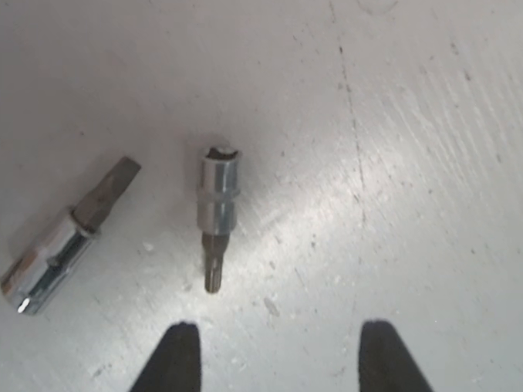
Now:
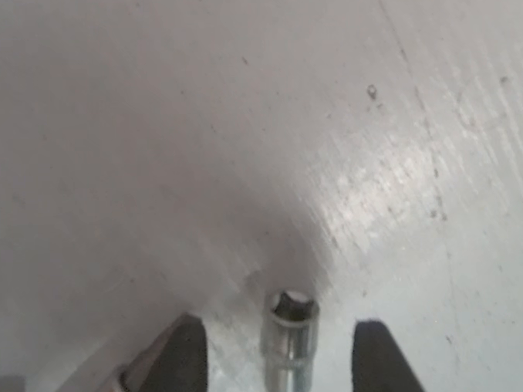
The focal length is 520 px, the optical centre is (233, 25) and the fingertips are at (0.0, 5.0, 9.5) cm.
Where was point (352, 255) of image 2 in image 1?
[270, 118]
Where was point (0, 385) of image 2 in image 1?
out of view
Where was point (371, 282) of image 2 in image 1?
[287, 143]
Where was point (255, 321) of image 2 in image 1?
[188, 172]
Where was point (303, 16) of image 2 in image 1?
out of view
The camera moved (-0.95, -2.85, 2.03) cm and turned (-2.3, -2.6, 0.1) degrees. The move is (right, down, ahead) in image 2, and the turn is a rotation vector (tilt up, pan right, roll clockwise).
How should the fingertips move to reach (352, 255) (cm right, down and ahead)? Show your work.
In image 1: (270, 118)
Lens distortion: small
Corrected for the turn = (270, 118) rotated by (2.3, 2.6, -0.1) degrees = (294, 97)
Shift in y = 97 - 255 = -158 px
Pixels from centre = 97 - 25 = 72 px
Depth = (focal length * move down - pixels from centre * move ahead) / shift = (520 * (-2.85) - 72 * 2.03) / (-158) = (-1482 - 146.16) / (-158) = -1628.16 / (-158) = 10.3 cm
Right of the camera ≈ 2.3 cm
Down from the camera ≈ 4.2 cm
From the fingertips = (right, down, depth) - fingertips = (2.3, 4.2, 10.3) - (0.0, 5.0, 9.5) = (2.3, -0.8, 0.8) cm
If I closed now, would that point be between the fingertips? maybe
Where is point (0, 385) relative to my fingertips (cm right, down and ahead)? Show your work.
In image 1: out of view, so can't triangulate
Depth by eye ≈ 10.0 cm
Right of the camera ≈ -4.5 cm
Down from the camera ≈ 6.5 cm
From the fingertips = (right, down, depth) - fingertips = (-4.5, 6.5, 10.0) - (0.0, 5.0, 9.5) = (-4.5, 1.5, 0.5) cm
If I closed now, would that point be between the fingertips? maybe
